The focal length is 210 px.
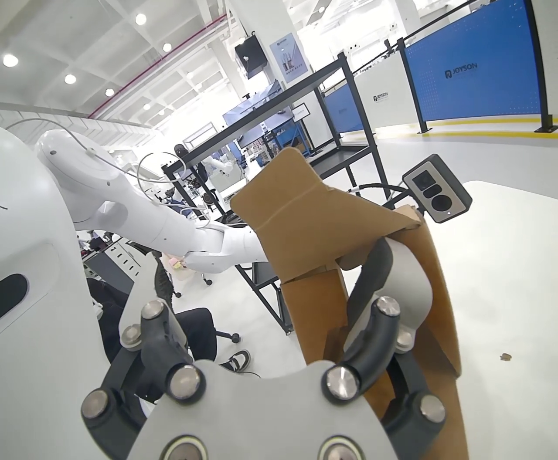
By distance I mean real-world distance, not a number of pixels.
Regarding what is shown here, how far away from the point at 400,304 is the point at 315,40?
555.3 cm

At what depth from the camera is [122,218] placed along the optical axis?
339mm

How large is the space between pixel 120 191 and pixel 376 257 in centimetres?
36.3

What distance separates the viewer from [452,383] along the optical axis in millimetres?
106

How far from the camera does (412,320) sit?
0.254ft

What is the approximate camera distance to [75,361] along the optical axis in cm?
18.4

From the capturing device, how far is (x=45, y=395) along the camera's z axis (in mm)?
149

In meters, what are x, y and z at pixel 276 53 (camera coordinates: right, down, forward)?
(0.076, -2.422, 2.747)

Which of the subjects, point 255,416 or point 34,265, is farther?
point 34,265

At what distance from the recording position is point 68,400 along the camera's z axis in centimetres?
17.0

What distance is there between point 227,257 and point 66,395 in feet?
0.98

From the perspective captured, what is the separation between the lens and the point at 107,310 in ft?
2.61

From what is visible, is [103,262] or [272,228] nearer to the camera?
[272,228]

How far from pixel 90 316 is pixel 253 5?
12.449ft

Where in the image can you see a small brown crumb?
[505,357]

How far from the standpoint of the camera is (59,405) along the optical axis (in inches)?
6.29

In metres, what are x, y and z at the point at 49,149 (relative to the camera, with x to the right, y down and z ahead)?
(-0.282, -0.105, 0.252)

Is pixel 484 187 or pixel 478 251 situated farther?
pixel 484 187
